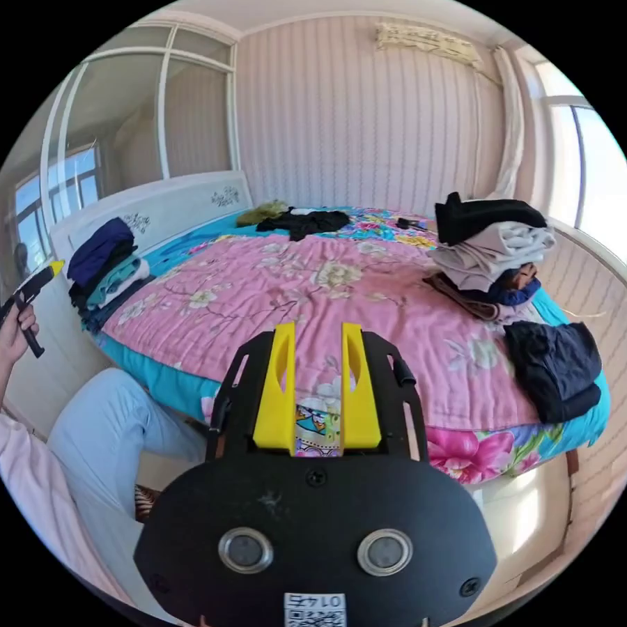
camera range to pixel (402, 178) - 151 centimeters
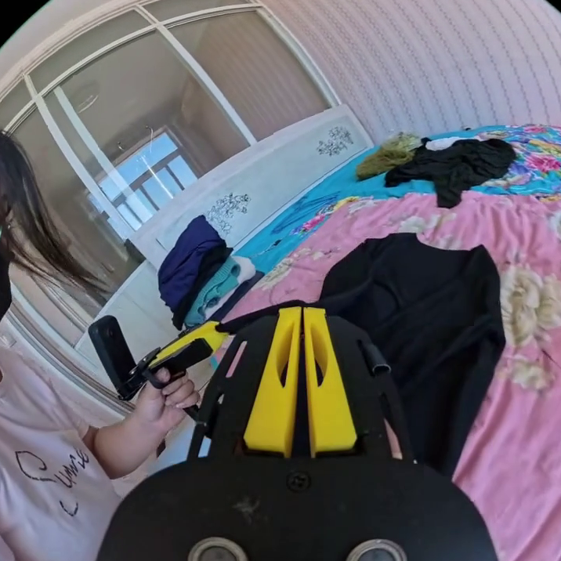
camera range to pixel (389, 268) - 47 centimeters
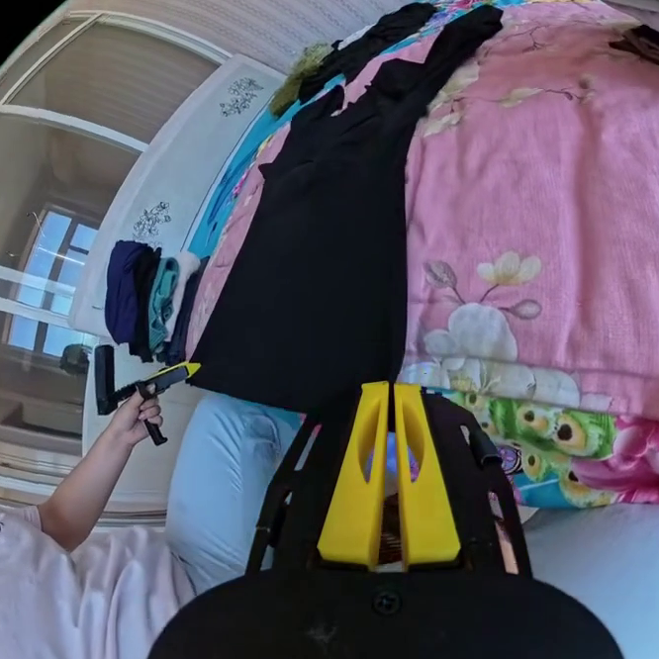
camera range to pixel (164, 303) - 79 centimeters
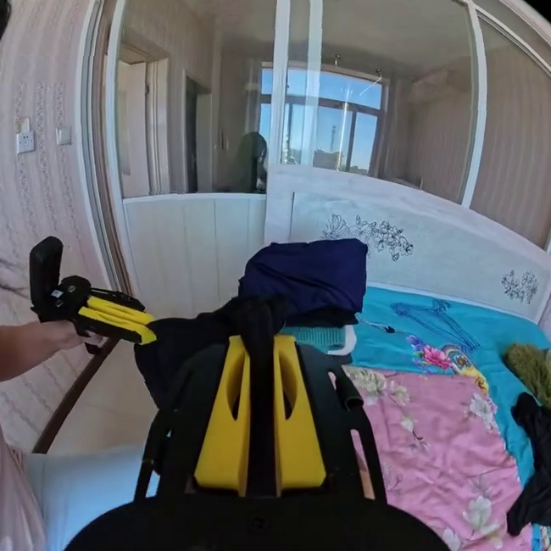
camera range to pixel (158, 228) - 118 centimeters
